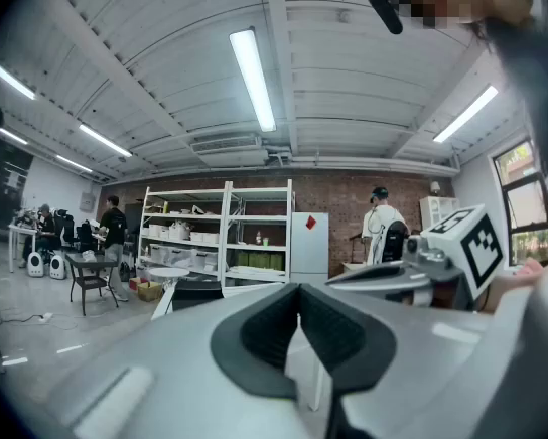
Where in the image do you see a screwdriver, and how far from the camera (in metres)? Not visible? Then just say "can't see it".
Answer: can't see it
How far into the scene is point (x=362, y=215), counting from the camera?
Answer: 2.57 meters
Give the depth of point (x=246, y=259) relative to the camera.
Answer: 2.47 meters
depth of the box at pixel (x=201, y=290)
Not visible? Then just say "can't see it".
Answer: 0.75 meters
